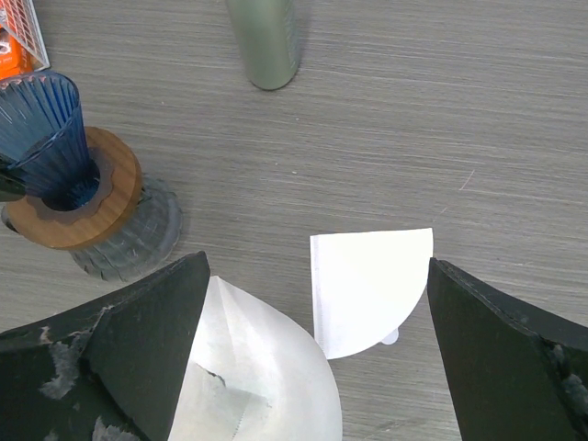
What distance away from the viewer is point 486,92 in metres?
0.428

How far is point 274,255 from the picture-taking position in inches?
15.44

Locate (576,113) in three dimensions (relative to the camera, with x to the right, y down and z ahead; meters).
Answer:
(0.309, -0.117, 0.410)

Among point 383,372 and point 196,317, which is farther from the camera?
point 383,372

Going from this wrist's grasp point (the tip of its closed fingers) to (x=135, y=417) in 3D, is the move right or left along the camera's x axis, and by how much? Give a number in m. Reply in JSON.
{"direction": "left", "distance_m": 0.046}

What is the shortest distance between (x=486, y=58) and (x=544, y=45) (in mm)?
72

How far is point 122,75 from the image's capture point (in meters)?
0.478

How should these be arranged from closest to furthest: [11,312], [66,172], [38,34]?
1. [66,172]
2. [11,312]
3. [38,34]

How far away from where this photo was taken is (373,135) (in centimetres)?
42.4

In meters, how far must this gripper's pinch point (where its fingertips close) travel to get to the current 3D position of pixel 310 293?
0.234

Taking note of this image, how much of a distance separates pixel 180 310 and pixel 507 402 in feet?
0.309

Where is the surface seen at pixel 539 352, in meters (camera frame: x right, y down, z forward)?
(0.046, 0.025, 0.071)

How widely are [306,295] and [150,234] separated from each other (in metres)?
0.151

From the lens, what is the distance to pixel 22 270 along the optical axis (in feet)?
1.353

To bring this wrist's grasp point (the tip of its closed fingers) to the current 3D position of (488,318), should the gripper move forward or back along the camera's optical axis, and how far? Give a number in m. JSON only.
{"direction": "back", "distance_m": 0.056}

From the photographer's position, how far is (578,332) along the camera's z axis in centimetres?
7.8

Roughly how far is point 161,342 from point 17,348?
50 millimetres

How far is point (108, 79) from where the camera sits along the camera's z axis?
18.81 inches

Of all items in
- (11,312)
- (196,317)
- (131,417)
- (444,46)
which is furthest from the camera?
(444,46)

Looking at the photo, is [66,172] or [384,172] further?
[384,172]

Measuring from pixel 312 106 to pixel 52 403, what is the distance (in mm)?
410

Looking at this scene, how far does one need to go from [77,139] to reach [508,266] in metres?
0.376

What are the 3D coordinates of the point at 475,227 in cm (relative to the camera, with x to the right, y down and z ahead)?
(18.0, 0.7, 38.2)

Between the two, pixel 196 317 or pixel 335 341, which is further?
pixel 335 341

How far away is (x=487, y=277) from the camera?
365 millimetres

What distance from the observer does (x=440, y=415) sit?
1.093 feet

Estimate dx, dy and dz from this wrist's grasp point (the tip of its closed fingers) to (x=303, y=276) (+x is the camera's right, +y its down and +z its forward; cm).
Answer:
(0.2, 3.6, 23.4)
